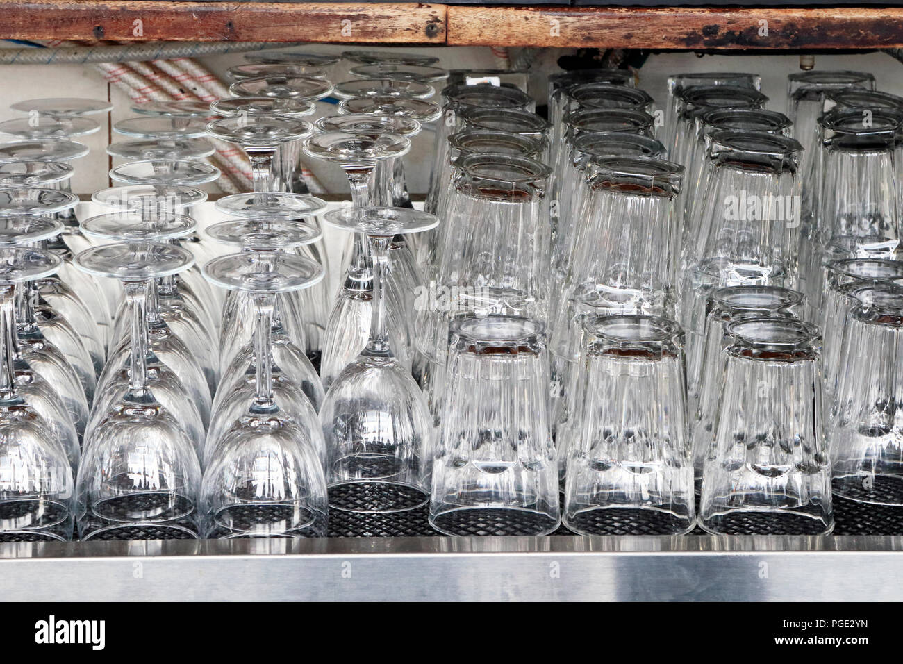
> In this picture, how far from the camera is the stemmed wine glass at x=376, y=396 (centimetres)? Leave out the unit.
104.4
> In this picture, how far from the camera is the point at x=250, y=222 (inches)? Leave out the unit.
39.0
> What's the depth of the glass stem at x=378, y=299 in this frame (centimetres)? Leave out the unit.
103.6
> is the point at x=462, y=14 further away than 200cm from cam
No
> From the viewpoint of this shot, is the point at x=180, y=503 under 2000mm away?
Yes
